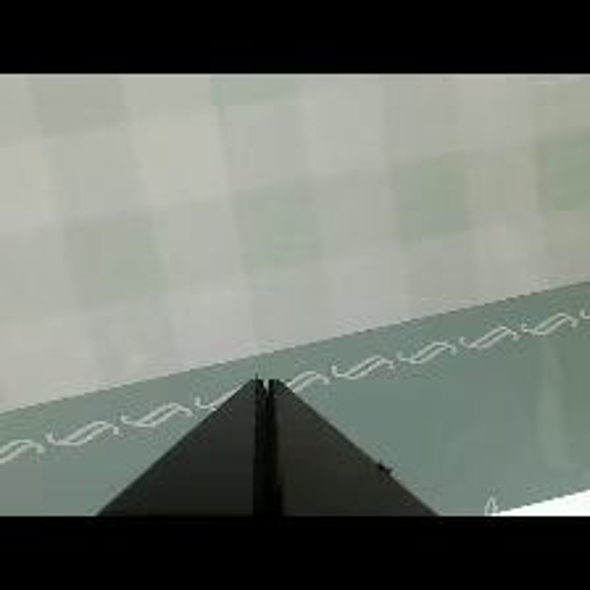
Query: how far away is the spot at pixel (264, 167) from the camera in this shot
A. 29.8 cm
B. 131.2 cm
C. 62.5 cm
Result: A.
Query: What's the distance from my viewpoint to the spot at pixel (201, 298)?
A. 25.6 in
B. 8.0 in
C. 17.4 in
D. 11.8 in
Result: D.
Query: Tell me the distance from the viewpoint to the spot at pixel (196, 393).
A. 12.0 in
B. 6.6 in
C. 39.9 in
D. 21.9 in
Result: A.
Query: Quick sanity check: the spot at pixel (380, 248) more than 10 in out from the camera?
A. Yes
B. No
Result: A.
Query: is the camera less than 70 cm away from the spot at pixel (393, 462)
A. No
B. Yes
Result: B.
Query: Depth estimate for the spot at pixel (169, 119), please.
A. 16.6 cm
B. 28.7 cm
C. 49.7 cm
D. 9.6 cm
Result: B.
